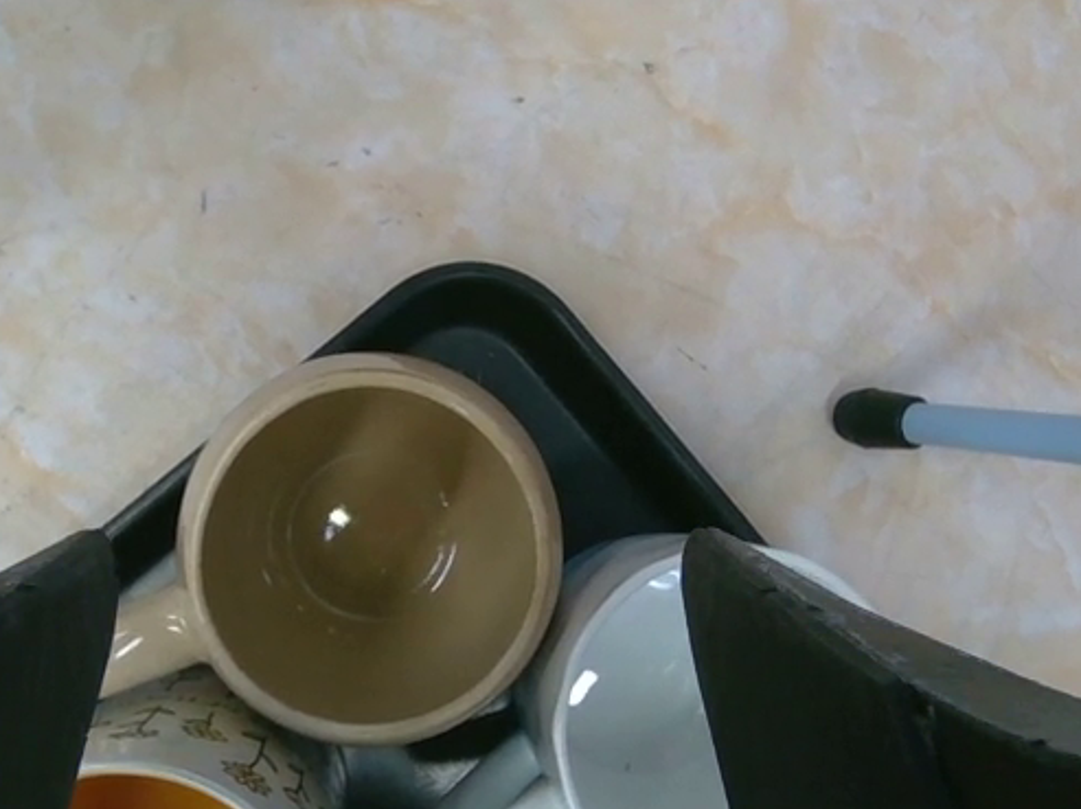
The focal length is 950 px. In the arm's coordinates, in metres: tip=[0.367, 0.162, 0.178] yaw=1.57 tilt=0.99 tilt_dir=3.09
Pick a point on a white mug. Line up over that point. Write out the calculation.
White mug: at (606, 770)
Spot straight below the gripper: (372, 548)
Offset right in the image ≈ 0.055 m
Offset up in the image ≈ -0.054 m
Image right, in the arm's axes = (cos(yaw), sin(yaw)) = (cos(1.57), sin(1.57)) = (0.001, 1.000)
Image up, in the arm's axes = (-sin(yaw), cos(yaw)) = (-1.000, 0.001)
Move = offset right * image right + offset up * image up = 0.055 * (0.001, 1.000) + (-0.054) * (-1.000, 0.001) = (0.054, 0.055) m
Target = tip + move = (0.367, 0.162) + (0.054, 0.055) = (0.421, 0.217) m
Distance to move = sqrt(0.054^2 + 0.055^2) = 0.077 m
Lined up before moving (within 0.02 m)? 0.077 >= 0.02, so no
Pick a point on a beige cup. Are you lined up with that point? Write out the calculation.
Beige cup: at (362, 593)
Spot straight below the gripper: (372, 548)
Offset right in the image ≈ -0.003 m
Offset up in the image ≈ -0.014 m
Image right, in the arm's axes = (cos(yaw), sin(yaw)) = (cos(1.57), sin(1.57)) = (0.001, 1.000)
Image up, in the arm's axes = (-sin(yaw), cos(yaw)) = (-1.000, 0.001)
Move = offset right * image right + offset up * image up = -0.003 * (0.001, 1.000) + (-0.014) * (-1.000, 0.001) = (0.014, -0.003) m
Target = tip + move = (0.367, 0.162) + (0.014, -0.003) = (0.381, 0.159) m
Distance to move = sqrt(0.014^2 + (-0.003)^2) = 0.014 m
Lined up (within 0.02 m)? 0.014 < 0.02, so yes
